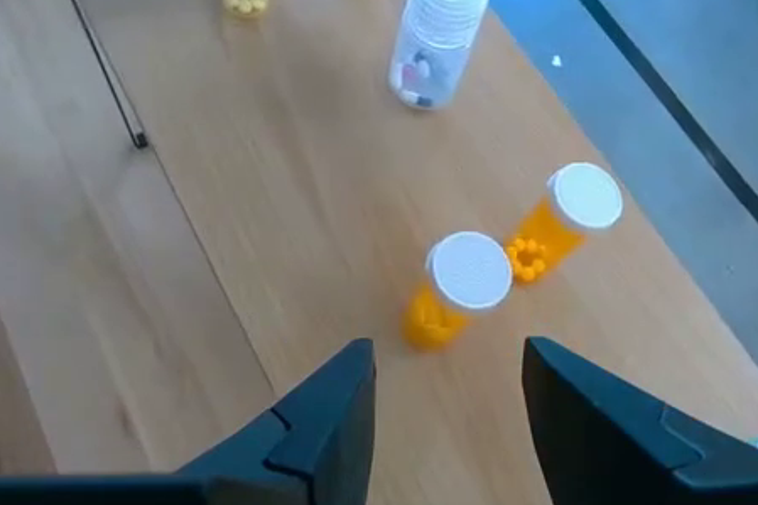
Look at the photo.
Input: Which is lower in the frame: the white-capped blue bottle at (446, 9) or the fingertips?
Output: The fingertips
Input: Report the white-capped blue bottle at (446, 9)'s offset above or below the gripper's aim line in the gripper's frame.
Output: 2.9 in up
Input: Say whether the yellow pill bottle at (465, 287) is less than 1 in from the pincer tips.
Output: No
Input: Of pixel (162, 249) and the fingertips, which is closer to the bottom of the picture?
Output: The fingertips
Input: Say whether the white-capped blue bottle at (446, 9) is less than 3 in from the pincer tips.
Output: No
